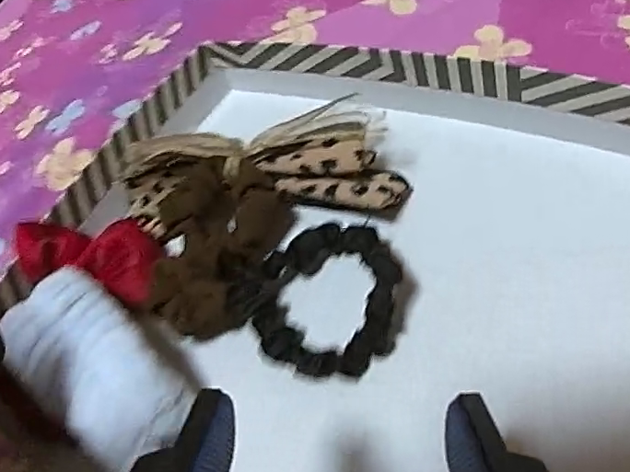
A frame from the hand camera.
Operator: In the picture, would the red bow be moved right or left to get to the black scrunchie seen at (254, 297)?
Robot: right
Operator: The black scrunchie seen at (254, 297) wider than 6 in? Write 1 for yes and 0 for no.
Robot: 0
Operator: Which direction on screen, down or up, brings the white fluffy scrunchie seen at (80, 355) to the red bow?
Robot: up
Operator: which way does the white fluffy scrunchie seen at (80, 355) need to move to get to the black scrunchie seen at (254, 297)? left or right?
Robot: right
